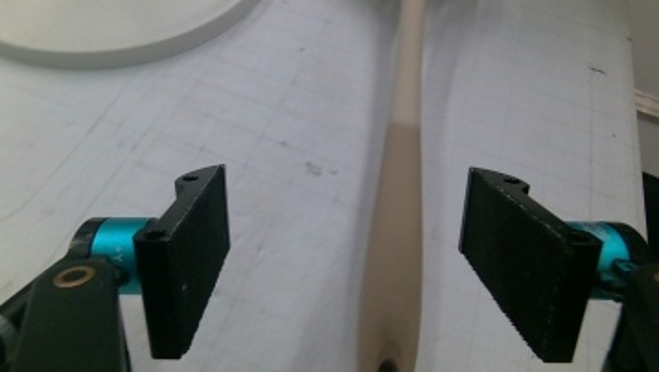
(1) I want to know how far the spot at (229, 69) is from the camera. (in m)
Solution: 0.224 m or so.
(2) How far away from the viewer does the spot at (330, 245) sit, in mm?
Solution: It's about 181 mm away.
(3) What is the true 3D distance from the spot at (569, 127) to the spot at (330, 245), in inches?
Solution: Around 6.2 in.
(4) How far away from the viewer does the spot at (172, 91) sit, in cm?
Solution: Its depth is about 21.1 cm.
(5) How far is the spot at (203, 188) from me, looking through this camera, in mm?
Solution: 90 mm or so.
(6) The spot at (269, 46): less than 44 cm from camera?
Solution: Yes
